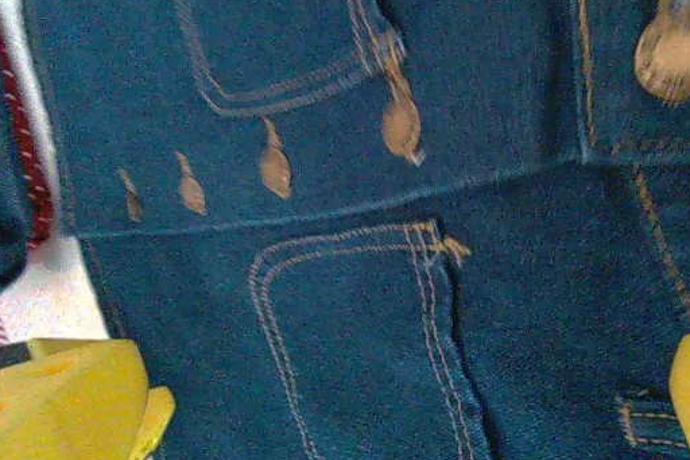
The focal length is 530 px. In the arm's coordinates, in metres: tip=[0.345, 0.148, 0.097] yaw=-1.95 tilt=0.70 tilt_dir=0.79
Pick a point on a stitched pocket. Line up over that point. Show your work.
Stitched pocket: at (364, 354)
Going straight down, the gripper lands at: (565, 248)
Offset right in the picture ≈ -0.081 m
Offset up in the picture ≈ -0.064 m
Picture right, in the arm's axes = (cos(yaw), sin(yaw)) = (cos(-1.95), sin(-1.95)) = (-0.370, -0.929)
Picture up, in the arm's axes = (-sin(yaw), cos(yaw)) = (0.929, -0.370)
Move = offset right × picture right + offset up × picture up = -0.081 × (-0.370, -0.929) + (-0.064) × (0.929, -0.370) = (-0.029, 0.099) m
Target = tip + move = (0.345, 0.148) + (-0.029, 0.099) = (0.316, 0.247) m
Distance to move = √((-0.029)² + 0.099²) = 0.103 m
Lined up before moving (within 0.02 m)? 0.103 ≥ 0.02, so no
